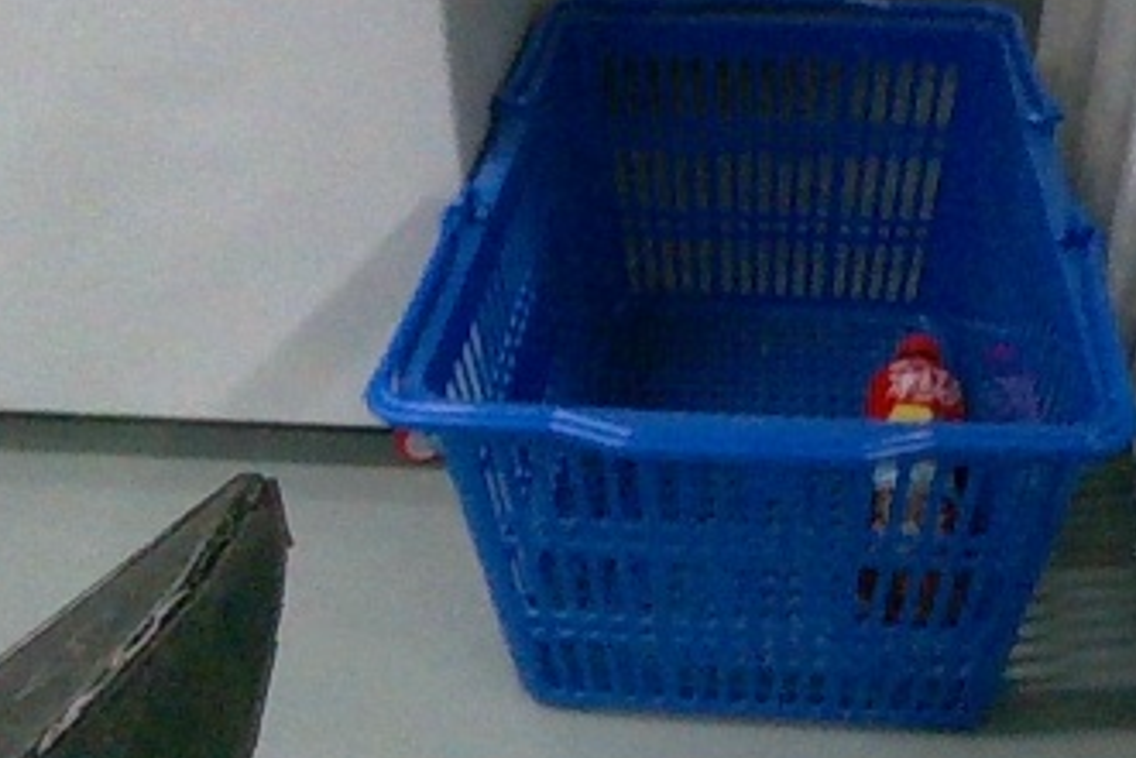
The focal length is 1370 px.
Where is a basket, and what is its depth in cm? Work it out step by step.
Pixel: (722, 564)
Endpoints: (399, 331), (1126, 375)
Apparent size = √((1126 − 399)² + (375 − 331)²) = 728 px
Physical size ≈ 33.2 cm
Distance from the camera = focal length × physical size / apparent size = 1370 × 33.2 / 728 = 62.5 cm
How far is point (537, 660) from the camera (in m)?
0.72
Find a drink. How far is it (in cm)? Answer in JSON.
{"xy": [914, 382], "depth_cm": 84.1}
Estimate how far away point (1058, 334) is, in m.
0.66
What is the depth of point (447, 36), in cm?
73.9
